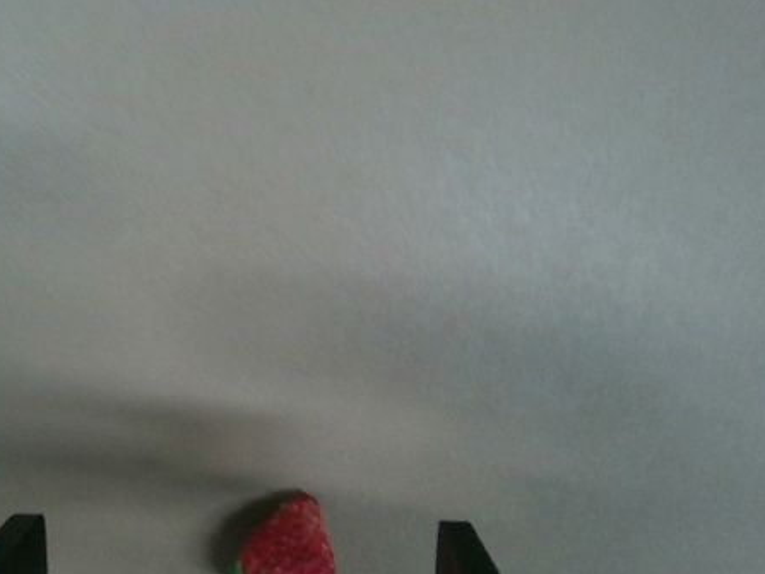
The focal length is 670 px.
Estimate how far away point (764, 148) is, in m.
0.21
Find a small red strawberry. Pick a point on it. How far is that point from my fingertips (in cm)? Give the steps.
Where the fingertips would meet: pixel (242, 558), depth ≈ 16.4 cm
Small red strawberry: pixel (284, 573), depth ≈ 19.0 cm
Forward = object depth - fingertip depth = 19.0 - 16.4 = 2.6 cm
Right of the fingertips ≈ 1.0 cm
Down from the fingertips ≈ 1.4 cm
Straight-line distance = √(forward² + right² + down²) = √(2.6² + 1.0² + 1.4²) = 3.1 cm
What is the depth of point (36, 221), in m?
0.19
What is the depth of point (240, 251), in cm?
19.7
